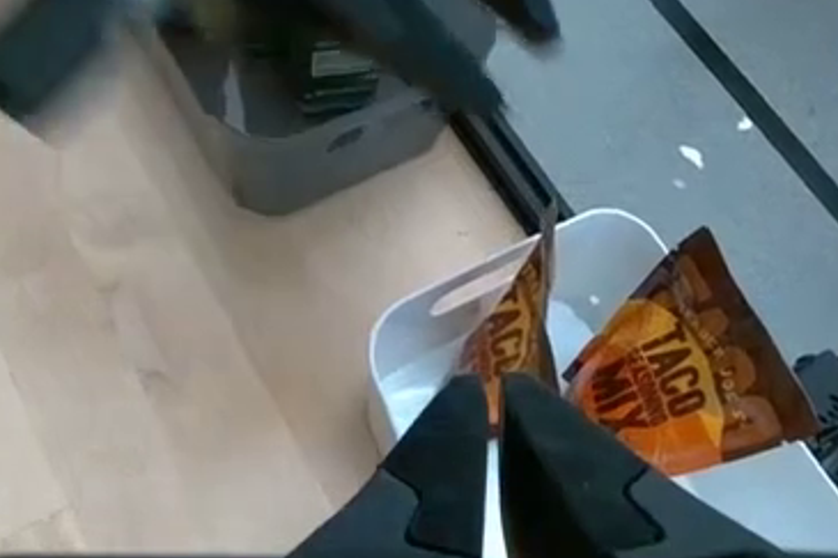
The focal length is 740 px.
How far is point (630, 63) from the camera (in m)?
1.622
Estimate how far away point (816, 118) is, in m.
1.653
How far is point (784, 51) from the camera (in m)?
1.726
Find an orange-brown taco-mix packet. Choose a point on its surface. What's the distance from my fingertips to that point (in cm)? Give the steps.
Where the fingertips would meet: pixel (488, 402), depth ≈ 10.9 cm
Orange-brown taco-mix packet: pixel (680, 377), depth ≈ 28.8 cm
Forward = object depth − fingertip depth = 28.8 − 10.9 = 17.9 cm
Right of the fingertips ≈ 9.2 cm
Down from the fingertips ≈ 2.1 cm
Distance = √(forward² + right² + down²) = √(17.9² + 9.2² + 2.1²) = 20.2 cm
